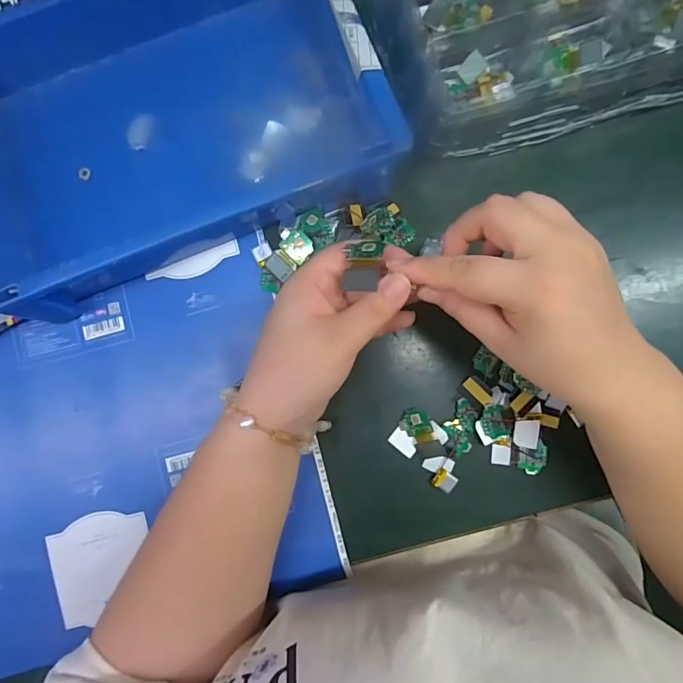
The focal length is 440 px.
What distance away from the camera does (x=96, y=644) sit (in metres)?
0.273

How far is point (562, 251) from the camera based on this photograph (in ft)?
0.707

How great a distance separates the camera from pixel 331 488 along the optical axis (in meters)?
0.338

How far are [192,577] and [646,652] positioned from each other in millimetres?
245

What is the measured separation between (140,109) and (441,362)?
314mm

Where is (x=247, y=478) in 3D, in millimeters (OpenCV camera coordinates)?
(-58, 84, 271)

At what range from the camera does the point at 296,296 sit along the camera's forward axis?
25.6 cm

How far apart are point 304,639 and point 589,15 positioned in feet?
1.452

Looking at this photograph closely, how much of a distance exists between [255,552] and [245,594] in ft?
0.088

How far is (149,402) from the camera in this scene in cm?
34.8

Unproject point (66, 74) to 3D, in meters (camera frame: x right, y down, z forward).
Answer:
(-0.227, -0.220, 0.358)

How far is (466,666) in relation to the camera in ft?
0.686

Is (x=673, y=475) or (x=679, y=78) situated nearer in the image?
(x=673, y=475)

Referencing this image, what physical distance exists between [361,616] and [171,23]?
1.484 ft

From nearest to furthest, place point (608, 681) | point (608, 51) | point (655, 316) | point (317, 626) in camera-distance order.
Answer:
point (608, 681) → point (317, 626) → point (608, 51) → point (655, 316)

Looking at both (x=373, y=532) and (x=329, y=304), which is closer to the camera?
(x=329, y=304)

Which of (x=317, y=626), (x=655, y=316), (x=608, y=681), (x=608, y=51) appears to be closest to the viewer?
(x=608, y=681)

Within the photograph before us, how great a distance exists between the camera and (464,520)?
13.28 inches

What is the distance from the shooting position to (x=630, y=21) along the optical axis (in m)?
0.303

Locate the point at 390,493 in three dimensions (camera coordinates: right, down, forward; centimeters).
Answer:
(3.7, 11.6, 34.0)

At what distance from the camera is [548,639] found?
8.27 inches

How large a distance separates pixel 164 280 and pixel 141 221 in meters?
0.053

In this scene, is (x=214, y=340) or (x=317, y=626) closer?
(x=317, y=626)
